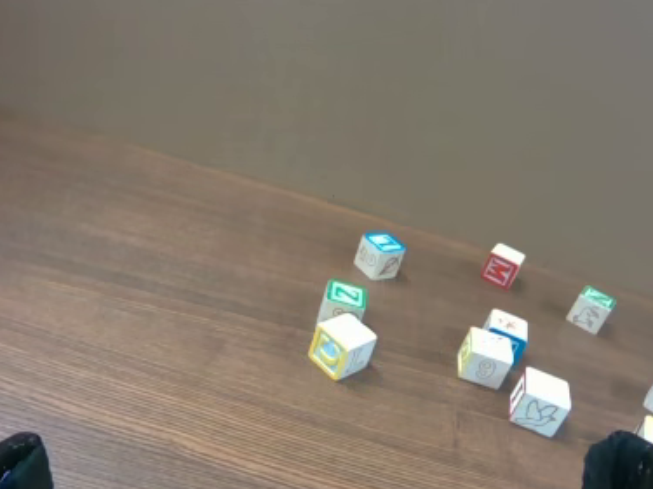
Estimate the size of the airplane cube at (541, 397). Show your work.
Physical size: about 3.9 cm
Edges: (530, 428), (551, 374)
Size in the image = sqrt((551 - 530)^2 + (428 - 374)^2) = 58 px
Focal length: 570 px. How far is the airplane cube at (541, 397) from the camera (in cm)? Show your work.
Depth = focal length * physical size / size in the image = 570 * 3.9 / 58 = 38.3 cm
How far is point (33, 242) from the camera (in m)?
0.424
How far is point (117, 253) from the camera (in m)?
0.441
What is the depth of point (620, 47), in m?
0.523
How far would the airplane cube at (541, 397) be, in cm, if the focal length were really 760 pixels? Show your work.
Depth = focal length * physical size / size in the image = 760 * 3.9 / 58 = 51.1 cm
